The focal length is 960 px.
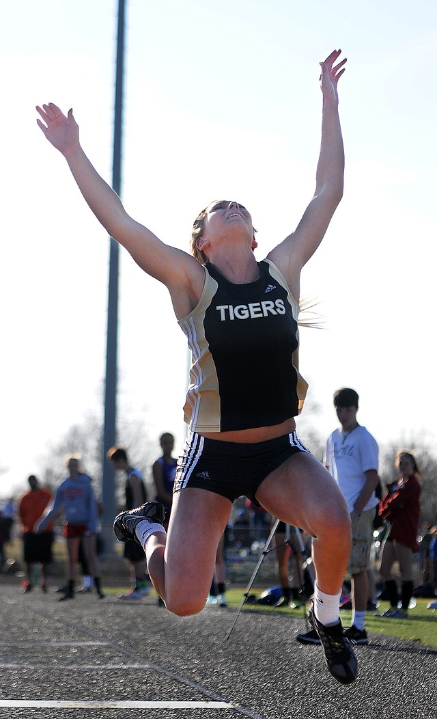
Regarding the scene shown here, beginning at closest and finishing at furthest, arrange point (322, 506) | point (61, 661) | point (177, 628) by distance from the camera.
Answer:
point (322, 506) → point (61, 661) → point (177, 628)

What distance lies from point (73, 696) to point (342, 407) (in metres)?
3.69

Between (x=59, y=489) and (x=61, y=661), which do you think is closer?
(x=61, y=661)

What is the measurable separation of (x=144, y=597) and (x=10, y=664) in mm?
7265

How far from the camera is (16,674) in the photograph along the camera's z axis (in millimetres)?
6199

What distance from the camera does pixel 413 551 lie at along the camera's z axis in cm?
1112

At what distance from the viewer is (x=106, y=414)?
18328mm

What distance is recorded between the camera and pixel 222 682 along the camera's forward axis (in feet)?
19.0

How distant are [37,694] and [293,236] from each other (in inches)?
117

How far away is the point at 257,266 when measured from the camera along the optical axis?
15.3 feet

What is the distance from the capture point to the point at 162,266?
448 centimetres

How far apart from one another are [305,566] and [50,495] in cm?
741

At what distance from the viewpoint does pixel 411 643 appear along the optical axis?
7.55 m

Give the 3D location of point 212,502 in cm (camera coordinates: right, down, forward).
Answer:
(-3, 66, 440)

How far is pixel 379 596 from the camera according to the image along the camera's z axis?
12875 millimetres

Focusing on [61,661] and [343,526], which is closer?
[343,526]

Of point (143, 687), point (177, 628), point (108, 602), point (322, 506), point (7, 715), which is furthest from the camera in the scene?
point (108, 602)

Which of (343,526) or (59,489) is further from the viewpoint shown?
(59,489)

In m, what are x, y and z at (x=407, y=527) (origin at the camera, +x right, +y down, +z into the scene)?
(2.19, 1.95, 11.05)

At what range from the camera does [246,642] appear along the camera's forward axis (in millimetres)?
7625

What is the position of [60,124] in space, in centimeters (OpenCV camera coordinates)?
(-79, -117, 475)

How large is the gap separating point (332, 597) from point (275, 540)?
301 inches

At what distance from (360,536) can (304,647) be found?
4.07ft
